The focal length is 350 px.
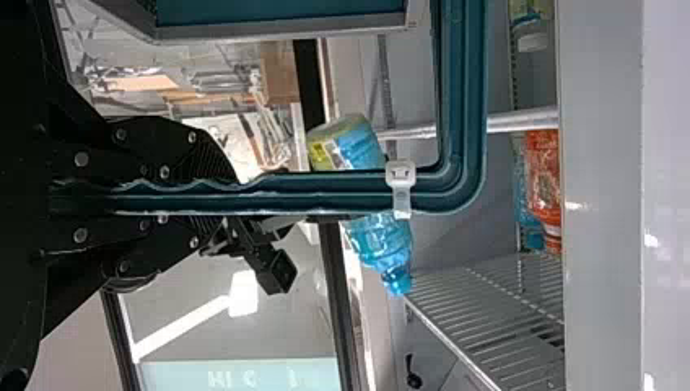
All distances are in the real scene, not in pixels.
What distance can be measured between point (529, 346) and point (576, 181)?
34.7 centimetres

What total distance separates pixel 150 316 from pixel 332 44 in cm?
70.6

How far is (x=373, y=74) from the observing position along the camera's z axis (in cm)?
63.8

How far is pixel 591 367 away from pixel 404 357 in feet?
1.856

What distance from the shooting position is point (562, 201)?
192 mm

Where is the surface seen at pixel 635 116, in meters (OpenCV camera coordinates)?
(0.125, -0.034, 0.151)

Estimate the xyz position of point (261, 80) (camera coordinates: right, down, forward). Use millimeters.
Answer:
(-174, -234, 725)

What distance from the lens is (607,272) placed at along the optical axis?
6.84 inches

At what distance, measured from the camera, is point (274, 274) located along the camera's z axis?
45.1 centimetres

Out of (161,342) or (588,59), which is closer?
(588,59)

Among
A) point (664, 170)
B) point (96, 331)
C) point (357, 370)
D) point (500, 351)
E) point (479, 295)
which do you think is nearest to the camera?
point (664, 170)

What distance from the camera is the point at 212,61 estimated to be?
0.724 metres

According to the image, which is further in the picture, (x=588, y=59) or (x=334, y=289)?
(x=334, y=289)

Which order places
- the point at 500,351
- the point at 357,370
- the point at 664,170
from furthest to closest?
the point at 357,370
the point at 500,351
the point at 664,170

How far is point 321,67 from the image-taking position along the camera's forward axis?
2.131ft

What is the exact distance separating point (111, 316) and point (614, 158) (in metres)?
0.948

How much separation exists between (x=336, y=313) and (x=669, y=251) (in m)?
0.609

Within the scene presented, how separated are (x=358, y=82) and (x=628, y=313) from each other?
55.0 cm

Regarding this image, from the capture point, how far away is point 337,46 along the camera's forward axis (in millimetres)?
626

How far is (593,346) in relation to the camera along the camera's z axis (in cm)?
18.8

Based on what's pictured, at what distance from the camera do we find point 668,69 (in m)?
0.145

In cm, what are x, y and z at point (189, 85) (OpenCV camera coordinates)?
(-32.7, -22.8, 73.5)

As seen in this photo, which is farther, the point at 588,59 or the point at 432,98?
the point at 432,98
